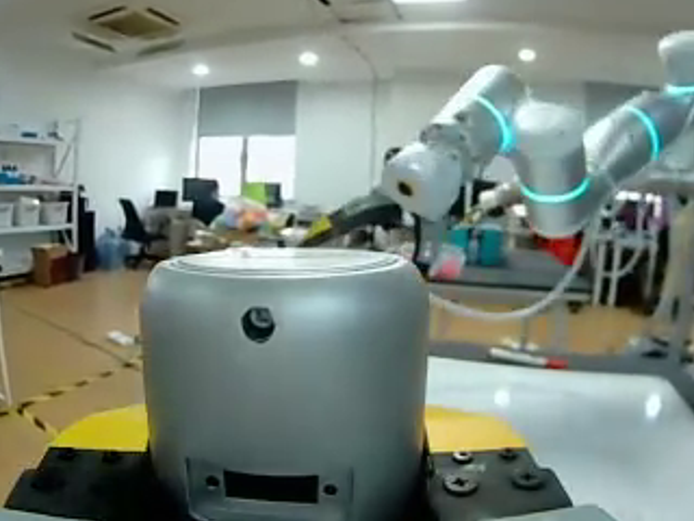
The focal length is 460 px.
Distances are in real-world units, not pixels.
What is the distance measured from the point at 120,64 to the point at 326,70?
2.44 metres

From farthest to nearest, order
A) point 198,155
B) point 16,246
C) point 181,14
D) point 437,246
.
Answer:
point 198,155 → point 16,246 → point 181,14 → point 437,246

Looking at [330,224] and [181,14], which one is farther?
[181,14]

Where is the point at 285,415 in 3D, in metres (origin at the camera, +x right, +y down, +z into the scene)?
(-0.010, 0.026, 0.072)

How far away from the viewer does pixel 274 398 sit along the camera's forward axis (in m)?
0.07

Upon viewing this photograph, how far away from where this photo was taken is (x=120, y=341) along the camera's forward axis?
2.73 metres

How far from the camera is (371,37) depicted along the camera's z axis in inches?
157.68

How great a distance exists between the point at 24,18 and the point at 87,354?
3.21 meters

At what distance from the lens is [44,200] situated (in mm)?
4144

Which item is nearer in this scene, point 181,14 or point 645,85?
point 181,14

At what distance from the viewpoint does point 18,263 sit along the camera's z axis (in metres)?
3.78

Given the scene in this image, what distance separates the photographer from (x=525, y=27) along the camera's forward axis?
11.226 feet

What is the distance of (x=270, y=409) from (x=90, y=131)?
5711 millimetres

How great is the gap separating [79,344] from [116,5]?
281.4cm

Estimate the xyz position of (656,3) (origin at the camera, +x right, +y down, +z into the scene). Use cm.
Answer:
(250.3, -187.8, 256.8)

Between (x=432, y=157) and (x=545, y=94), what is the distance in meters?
5.03

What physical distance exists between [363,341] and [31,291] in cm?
441.4

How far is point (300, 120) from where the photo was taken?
215.43 inches

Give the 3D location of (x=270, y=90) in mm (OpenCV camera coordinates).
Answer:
(-962, -2167, 5519)

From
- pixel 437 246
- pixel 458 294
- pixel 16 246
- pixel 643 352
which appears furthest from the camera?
pixel 16 246

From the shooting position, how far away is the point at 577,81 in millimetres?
4577

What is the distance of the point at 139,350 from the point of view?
2.64 m

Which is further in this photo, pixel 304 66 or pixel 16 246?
pixel 304 66
